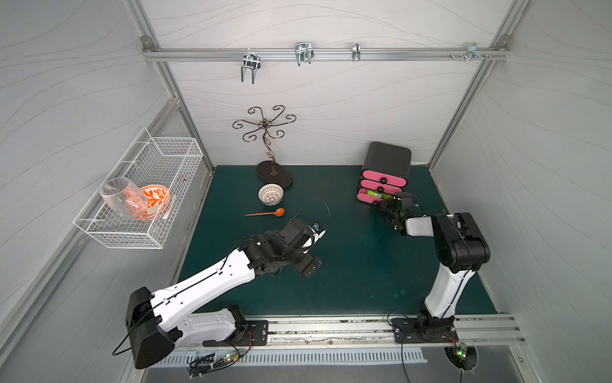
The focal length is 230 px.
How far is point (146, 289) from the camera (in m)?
0.428
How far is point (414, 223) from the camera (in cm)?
72.0
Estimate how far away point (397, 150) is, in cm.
108.7
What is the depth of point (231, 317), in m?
0.640
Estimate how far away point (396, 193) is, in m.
0.858
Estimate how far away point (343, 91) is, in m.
0.960
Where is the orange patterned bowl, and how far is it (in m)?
(159, 198), 0.686 m
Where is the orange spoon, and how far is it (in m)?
(280, 212), 1.045 m
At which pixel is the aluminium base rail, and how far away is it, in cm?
(333, 331), 76.8 cm
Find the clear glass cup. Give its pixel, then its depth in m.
(131, 203), 0.560 m
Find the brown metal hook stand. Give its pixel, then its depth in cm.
(269, 172), 119.4 cm
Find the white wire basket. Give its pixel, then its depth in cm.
(137, 205), 56.1 cm
